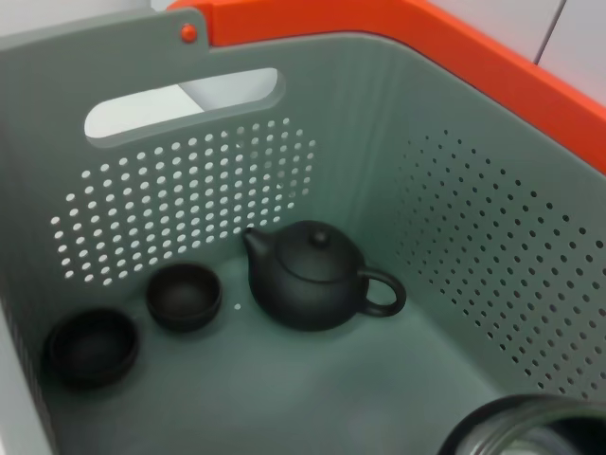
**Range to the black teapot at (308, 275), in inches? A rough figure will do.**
14 in or so.

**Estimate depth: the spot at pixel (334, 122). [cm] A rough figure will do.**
It's 37 cm away.

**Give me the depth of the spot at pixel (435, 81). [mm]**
The depth is 323 mm.

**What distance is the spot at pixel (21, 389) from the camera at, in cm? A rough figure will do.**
The depth is 17 cm.

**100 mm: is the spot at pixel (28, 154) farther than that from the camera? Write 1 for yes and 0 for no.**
1

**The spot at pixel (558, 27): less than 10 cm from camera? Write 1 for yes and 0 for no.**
0

